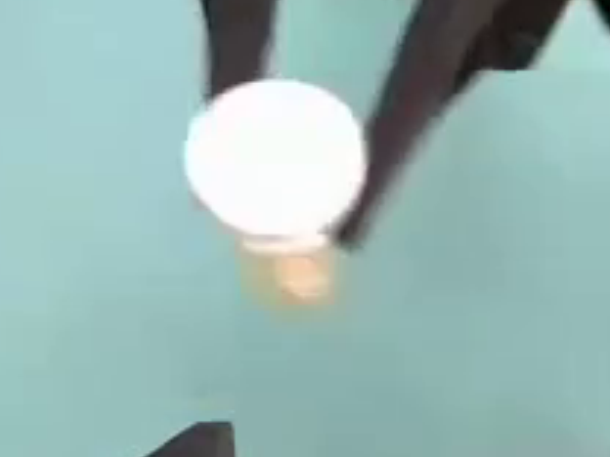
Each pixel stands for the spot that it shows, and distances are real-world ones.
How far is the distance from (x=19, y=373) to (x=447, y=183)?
0.221 m

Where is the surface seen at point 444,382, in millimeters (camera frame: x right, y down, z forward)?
(55, 61, 369)

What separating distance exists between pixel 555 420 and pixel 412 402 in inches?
2.39

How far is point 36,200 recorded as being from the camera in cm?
38.5

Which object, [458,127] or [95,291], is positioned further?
[458,127]

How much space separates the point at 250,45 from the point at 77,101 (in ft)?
0.914

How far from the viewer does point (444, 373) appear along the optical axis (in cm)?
37.1

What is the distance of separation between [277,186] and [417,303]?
0.856 ft

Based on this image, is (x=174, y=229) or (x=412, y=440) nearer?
(x=412, y=440)

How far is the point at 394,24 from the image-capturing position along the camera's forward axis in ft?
1.772

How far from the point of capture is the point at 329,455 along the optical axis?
33.2cm

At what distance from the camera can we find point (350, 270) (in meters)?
0.399

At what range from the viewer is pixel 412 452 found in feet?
1.118

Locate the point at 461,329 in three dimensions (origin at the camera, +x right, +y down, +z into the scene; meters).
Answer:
(0.065, 0.042, 0.390)

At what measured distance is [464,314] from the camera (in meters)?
0.398

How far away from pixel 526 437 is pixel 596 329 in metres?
0.077

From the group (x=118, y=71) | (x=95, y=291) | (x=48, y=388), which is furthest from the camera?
(x=118, y=71)

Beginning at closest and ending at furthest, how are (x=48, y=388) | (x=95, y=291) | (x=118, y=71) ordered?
1. (x=48, y=388)
2. (x=95, y=291)
3. (x=118, y=71)

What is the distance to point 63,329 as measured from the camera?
13.56 inches

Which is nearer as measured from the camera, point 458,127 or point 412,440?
point 412,440

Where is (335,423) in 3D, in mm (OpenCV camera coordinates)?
(12, 71, 343)

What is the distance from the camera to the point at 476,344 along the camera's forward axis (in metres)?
0.387
